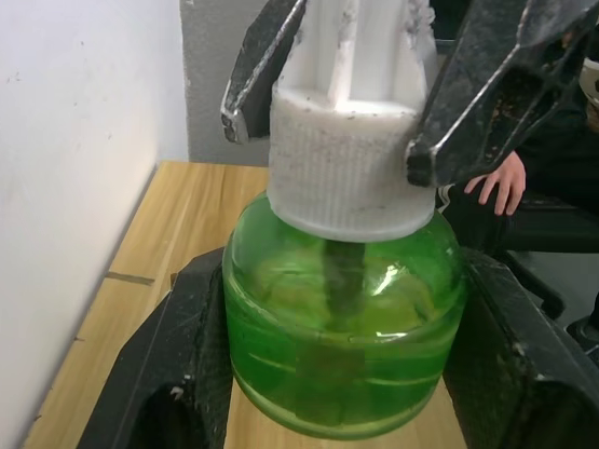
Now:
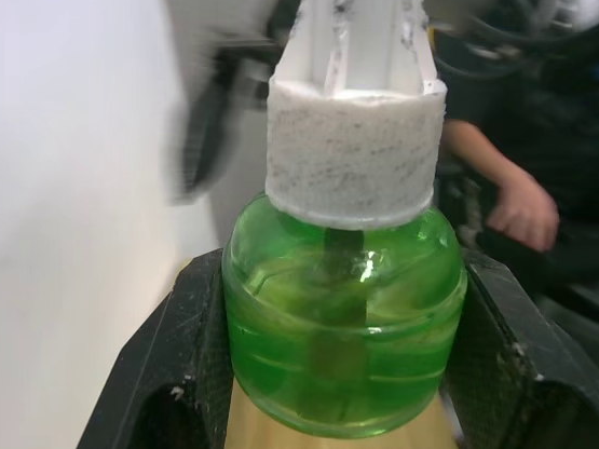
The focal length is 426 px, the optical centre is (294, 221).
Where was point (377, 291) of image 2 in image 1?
moved
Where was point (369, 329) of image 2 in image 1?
moved
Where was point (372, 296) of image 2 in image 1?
moved
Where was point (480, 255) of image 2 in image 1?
on the gripper
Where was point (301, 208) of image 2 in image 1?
moved
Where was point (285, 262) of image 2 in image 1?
moved
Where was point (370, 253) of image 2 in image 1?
moved
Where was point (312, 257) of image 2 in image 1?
moved
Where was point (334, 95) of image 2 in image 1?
moved
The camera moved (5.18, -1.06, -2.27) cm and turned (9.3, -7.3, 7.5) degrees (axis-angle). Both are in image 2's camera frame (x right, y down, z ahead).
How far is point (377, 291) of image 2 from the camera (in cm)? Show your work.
Same point in image 1: it moved, so can't triangulate
Depth by eye ≈ 6.3 cm
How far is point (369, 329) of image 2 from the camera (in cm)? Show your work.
Same point in image 1: it moved, so can't triangulate
Depth by eye ≈ 6.4 cm
